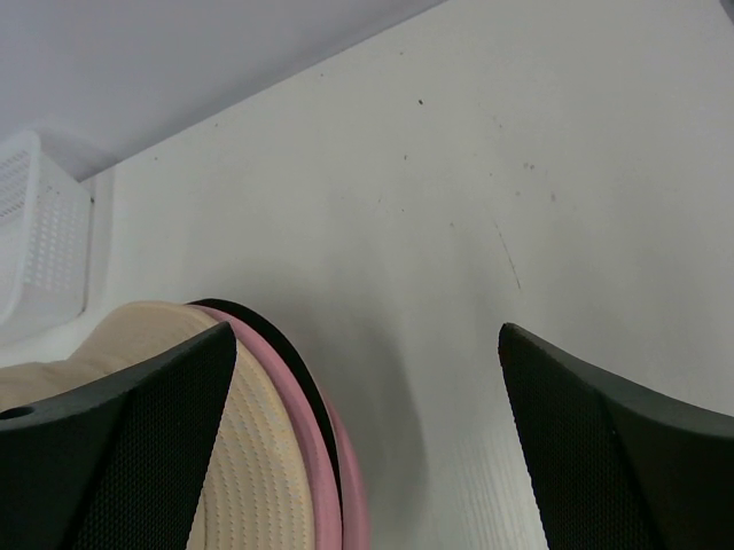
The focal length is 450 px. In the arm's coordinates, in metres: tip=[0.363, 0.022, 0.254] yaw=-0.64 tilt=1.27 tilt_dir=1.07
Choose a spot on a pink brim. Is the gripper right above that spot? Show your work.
Pink brim: at (307, 458)
Where the gripper would land: (497, 394)
Gap right in the picture: about -0.094 m
Gap up in the picture: about -0.045 m
Picture right, in the arm's axes = (cos(yaw), sin(yaw)) = (cos(-0.64), sin(-0.64)) = (0.802, -0.597)
Picture up, in the arm's axes = (-sin(yaw), cos(yaw)) = (0.597, 0.802)
Move = gap right * picture right + gap up * picture up = -0.094 * (0.802, -0.597) + (-0.045) * (0.597, 0.802) = (-0.102, 0.020) m
Target = tip + move = (0.363, 0.022) + (-0.102, 0.020) = (0.261, 0.042) m
Distance to move = sqrt((-0.102)^2 + 0.020^2) = 0.104 m
Lined up (within 0.02 m)? 0.104 >= 0.02, so no
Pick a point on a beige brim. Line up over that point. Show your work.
Beige brim: at (258, 470)
Where the gripper would land: (497, 394)
Gap right in the picture: about -0.115 m
Gap up in the picture: about -0.051 m
Picture right, in the arm's axes = (cos(yaw), sin(yaw)) = (cos(-0.64), sin(-0.64)) = (0.802, -0.597)
Picture up, in the arm's axes = (-sin(yaw), cos(yaw)) = (0.597, 0.802)
Move = gap right * picture right + gap up * picture up = -0.115 * (0.802, -0.597) + (-0.051) * (0.597, 0.802) = (-0.123, 0.028) m
Target = tip + move = (0.363, 0.022) + (-0.123, 0.028) = (0.240, 0.050) m
Distance to move = sqrt((-0.123)^2 + 0.028^2) = 0.126 m
Lined up to begin with (within 0.02 m)? 0.126 >= 0.02, so no
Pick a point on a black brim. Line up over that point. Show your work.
Black brim: at (287, 355)
Where the gripper would land: (497, 394)
Gap right in the picture: about -0.111 m
Gap up in the picture: about 0.018 m
Picture right, in the arm's axes = (cos(yaw), sin(yaw)) = (cos(-0.64), sin(-0.64)) = (0.802, -0.597)
Picture up, in the arm's axes = (-sin(yaw), cos(yaw)) = (0.597, 0.802)
Move = gap right * picture right + gap up * picture up = -0.111 * (0.802, -0.597) + 0.018 * (0.597, 0.802) = (-0.078, 0.081) m
Target = tip + move = (0.363, 0.022) + (-0.078, 0.081) = (0.285, 0.103) m
Distance to move = sqrt((-0.078)^2 + 0.081^2) = 0.112 m
Lined up to begin with (within 0.02 m)? 0.112 >= 0.02, so no
